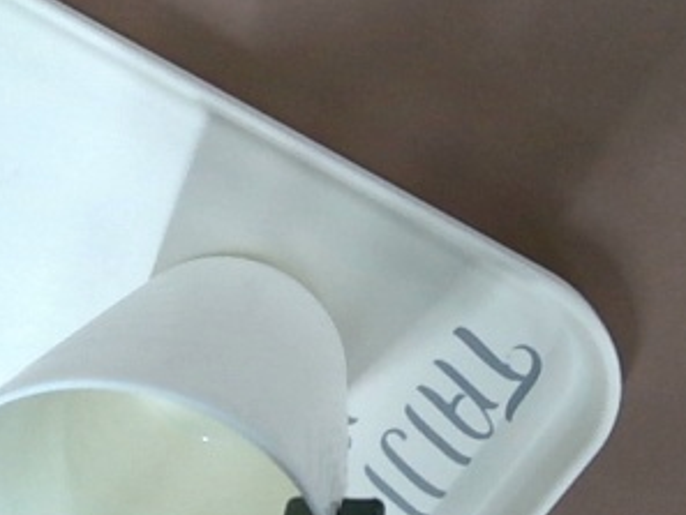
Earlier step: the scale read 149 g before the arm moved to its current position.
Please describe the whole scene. A white cup holding a pale liquid stands on a white tray with rounded corners and grey decorative lettering. The tray is on a plain brown surface, and the dark tips of what look like gripper fingers show at the bottom edge.
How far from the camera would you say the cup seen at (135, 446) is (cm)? 21.6
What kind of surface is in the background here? It is a plain, dull brown surface.
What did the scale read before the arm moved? The scale read 149 g.
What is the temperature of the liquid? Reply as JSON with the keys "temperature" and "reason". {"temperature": null, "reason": "The photo can't show how warm or cold the liquid is."}
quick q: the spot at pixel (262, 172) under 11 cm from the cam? no
